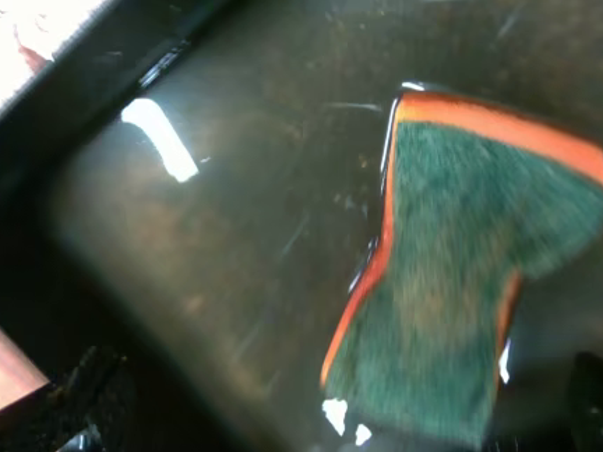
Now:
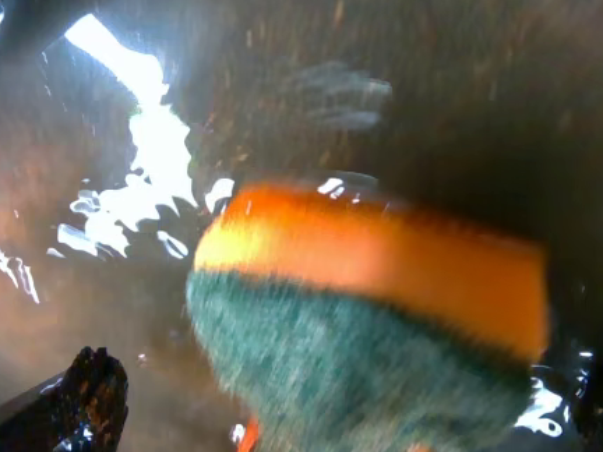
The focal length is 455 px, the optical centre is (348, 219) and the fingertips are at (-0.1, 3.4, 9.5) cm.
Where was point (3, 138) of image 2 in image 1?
[220, 86]
